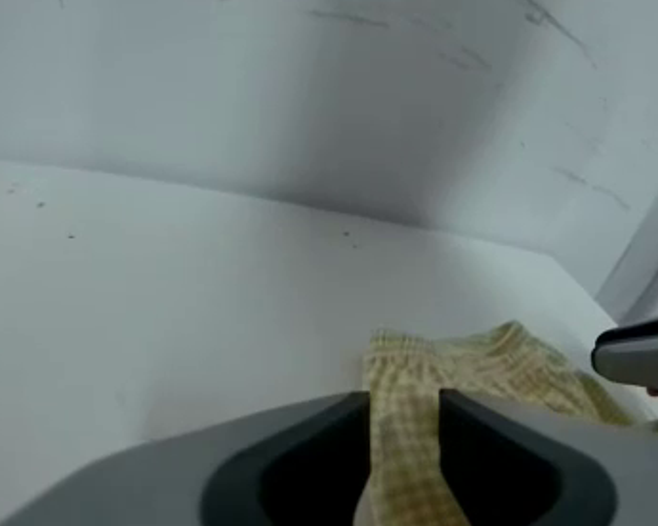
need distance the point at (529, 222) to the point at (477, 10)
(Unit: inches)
~11.5 in
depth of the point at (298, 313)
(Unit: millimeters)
It's roughly 189 mm from the lens.
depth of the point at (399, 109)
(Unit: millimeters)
The camera is 256 mm from the point at (399, 109).
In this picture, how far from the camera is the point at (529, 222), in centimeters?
Depth: 35.1 cm.
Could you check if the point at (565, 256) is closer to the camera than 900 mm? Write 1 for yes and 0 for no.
1
